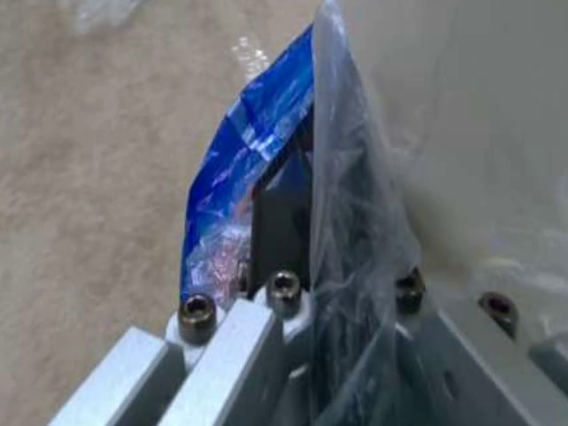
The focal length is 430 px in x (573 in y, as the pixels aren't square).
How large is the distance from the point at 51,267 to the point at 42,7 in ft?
1.034

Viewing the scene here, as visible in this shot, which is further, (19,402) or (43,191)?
(43,191)

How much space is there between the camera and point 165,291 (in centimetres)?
48.3

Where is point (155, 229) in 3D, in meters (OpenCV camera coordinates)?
(-0.151, 0.014, 0.509)

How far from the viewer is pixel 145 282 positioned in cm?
48.4

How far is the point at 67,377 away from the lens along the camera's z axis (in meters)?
0.432

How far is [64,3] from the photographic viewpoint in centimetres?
56.9

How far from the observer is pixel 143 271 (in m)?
0.488

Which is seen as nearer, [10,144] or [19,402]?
[19,402]

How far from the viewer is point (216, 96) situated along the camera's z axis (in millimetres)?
601

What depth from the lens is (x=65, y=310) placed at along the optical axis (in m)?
0.456

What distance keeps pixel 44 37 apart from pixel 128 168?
8.12 inches

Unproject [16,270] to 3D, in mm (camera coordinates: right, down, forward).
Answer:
(-287, 46, 461)

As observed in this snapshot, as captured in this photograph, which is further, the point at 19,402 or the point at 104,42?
the point at 104,42

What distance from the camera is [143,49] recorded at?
24.03 inches

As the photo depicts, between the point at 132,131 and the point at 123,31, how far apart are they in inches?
5.49

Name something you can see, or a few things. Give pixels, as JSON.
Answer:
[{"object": "bin wall", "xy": [525, 85]}]

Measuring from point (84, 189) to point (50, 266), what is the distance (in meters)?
0.078
